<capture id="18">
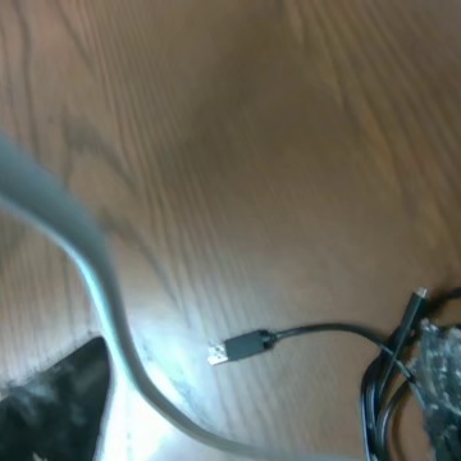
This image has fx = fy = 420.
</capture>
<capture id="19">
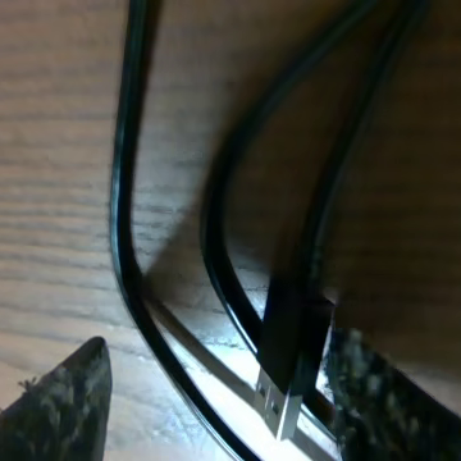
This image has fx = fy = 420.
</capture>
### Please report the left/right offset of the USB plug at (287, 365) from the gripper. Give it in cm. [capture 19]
right: 1.7

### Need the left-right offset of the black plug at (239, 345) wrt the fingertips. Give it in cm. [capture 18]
left: 1.2

